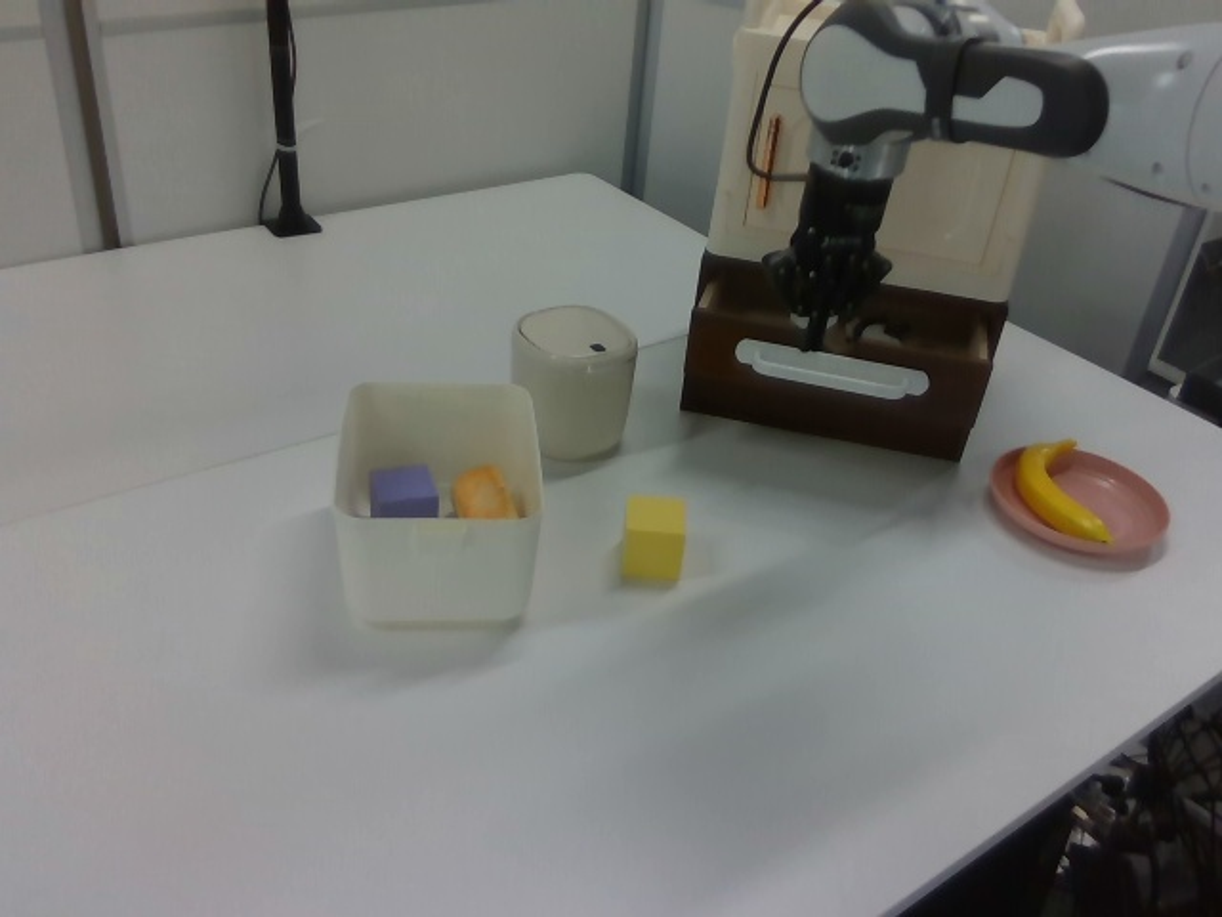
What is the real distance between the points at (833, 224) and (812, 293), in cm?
7.4
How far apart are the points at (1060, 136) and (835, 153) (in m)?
0.284
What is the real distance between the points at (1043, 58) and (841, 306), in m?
0.398
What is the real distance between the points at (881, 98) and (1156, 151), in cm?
19.4
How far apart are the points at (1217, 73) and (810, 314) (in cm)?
46.0
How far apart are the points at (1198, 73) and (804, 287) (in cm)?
44.3
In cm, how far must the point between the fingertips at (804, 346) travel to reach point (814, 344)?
1.1
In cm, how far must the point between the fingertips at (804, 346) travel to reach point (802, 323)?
3.3
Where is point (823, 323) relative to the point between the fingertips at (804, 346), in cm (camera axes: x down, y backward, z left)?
-1.9, 2.3, -1.4
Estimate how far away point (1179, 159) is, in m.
0.686
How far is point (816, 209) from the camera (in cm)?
101.9
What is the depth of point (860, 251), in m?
1.063
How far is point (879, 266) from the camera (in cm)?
108.2
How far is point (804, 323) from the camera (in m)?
1.094
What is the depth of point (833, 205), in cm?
100.7
